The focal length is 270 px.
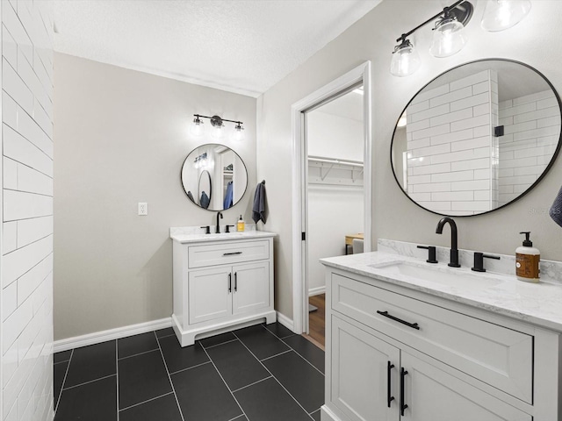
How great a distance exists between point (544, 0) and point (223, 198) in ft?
8.70

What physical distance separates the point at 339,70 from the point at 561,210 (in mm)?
1708

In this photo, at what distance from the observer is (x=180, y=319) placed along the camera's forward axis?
2461mm

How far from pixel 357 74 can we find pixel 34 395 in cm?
245

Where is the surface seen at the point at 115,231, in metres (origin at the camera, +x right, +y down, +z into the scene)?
(-1.53, 0.19, 2.50)

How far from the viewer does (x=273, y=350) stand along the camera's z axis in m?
2.23

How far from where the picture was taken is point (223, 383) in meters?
1.82

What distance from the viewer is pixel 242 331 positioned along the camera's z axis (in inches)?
101

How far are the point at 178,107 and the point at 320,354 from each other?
8.79 ft

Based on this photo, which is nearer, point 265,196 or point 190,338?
point 190,338

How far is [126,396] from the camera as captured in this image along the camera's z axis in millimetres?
1703

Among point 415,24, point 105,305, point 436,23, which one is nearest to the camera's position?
point 436,23

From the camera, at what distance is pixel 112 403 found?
1.65 m

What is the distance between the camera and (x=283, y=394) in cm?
171

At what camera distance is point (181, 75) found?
272 centimetres

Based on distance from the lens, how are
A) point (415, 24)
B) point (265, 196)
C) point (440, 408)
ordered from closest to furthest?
point (440, 408)
point (415, 24)
point (265, 196)

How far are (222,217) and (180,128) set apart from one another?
3.36 feet

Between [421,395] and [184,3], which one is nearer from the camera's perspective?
[421,395]

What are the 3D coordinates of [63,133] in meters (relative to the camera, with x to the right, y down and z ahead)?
(-1.84, -0.65, 2.28)

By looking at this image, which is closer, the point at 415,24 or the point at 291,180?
the point at 415,24

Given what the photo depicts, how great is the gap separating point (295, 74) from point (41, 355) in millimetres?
2698

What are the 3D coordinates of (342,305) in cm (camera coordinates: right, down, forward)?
(31, 49, 139)

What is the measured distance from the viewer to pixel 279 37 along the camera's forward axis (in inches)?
84.9
